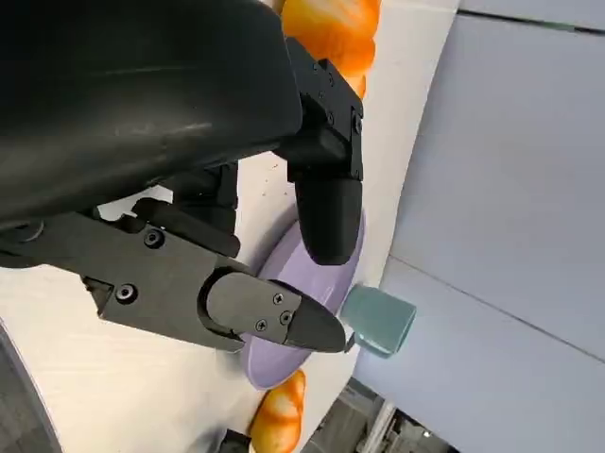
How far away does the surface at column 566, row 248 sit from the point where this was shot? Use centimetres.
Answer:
51.0
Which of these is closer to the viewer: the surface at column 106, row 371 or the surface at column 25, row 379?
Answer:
surface at column 25, row 379
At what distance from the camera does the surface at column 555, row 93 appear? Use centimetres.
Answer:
45.9
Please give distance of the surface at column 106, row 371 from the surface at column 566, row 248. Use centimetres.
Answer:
56.3
